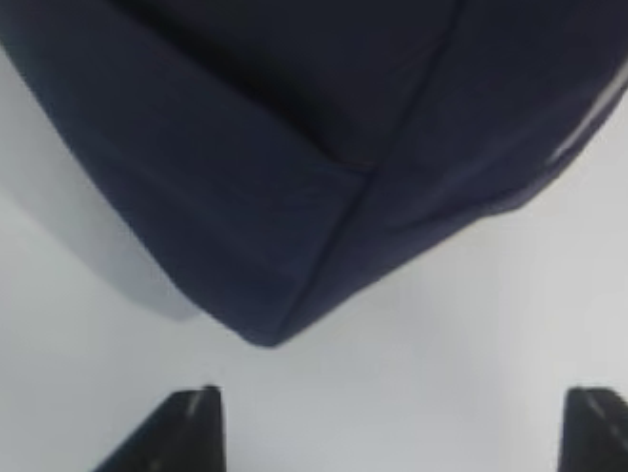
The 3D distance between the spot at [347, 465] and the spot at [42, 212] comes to 127 mm.
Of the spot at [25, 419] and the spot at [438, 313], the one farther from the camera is the spot at [438, 313].
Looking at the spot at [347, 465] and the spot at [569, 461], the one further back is the spot at [347, 465].
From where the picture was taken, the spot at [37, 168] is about 305 mm away.
